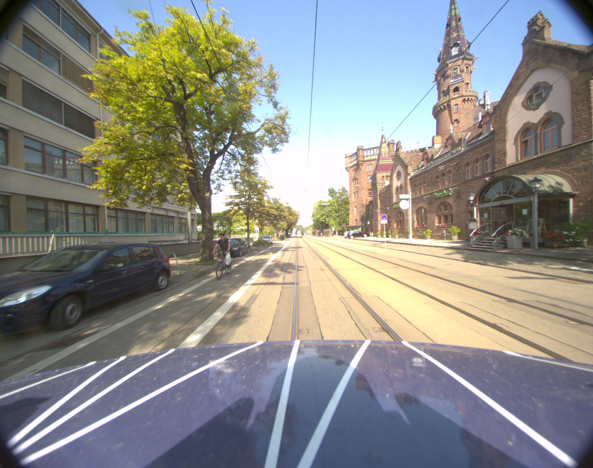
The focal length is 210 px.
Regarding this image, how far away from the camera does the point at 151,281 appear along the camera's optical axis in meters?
6.01

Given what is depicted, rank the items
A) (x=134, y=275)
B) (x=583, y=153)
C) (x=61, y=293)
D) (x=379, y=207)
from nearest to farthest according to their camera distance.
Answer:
(x=61, y=293) → (x=134, y=275) → (x=583, y=153) → (x=379, y=207)

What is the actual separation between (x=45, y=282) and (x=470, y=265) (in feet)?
47.2

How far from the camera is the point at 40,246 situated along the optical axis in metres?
14.6

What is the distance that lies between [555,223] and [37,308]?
819 inches

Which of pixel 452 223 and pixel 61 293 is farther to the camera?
pixel 452 223

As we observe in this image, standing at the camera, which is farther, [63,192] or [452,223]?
[452,223]

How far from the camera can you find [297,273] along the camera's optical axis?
29.5ft

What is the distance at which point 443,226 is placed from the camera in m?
21.5

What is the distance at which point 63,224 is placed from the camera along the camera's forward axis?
16.5m

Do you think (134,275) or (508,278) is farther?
(508,278)

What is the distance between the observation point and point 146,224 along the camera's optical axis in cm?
2494

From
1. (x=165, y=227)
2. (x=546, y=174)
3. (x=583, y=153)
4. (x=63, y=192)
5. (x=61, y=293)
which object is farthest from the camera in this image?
(x=165, y=227)

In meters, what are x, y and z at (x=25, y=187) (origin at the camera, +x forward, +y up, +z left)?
(13.86, 3.24, 18.12)

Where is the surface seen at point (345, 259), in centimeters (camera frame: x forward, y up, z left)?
(1254, -140, -286)

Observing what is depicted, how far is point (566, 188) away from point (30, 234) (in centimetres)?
3243

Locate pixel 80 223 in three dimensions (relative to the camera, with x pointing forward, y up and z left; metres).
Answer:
(17.81, 1.07, 18.61)

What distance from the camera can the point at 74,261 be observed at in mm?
4666

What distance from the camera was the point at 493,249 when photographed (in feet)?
39.4

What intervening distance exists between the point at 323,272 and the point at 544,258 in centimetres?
991

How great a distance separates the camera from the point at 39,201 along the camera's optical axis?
1482cm

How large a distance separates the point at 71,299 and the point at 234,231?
55.7 meters

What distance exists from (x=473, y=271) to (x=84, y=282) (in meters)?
12.2
